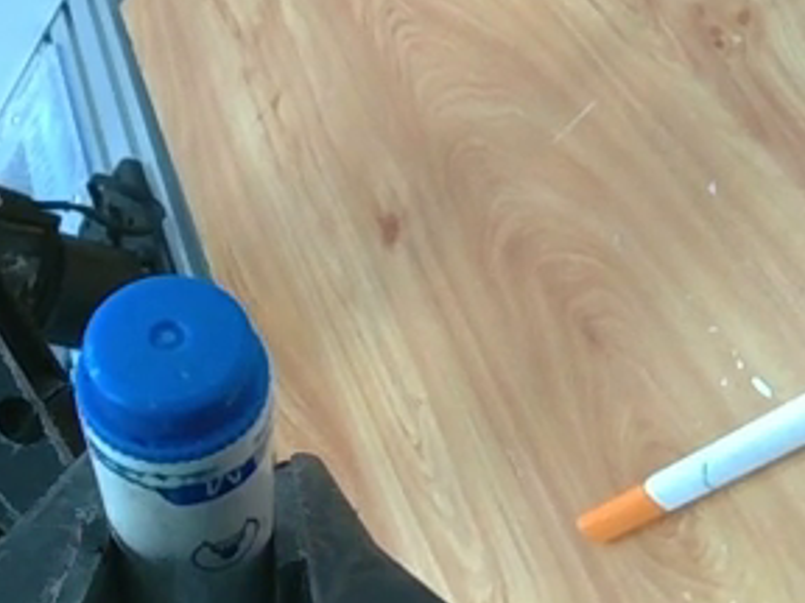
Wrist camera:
* **the blue cap at (x=174, y=355) - width (m):** 0.015
* **direct distance the blue cap at (x=174, y=355)–the orange cap at (x=627, y=512) (m):** 0.328
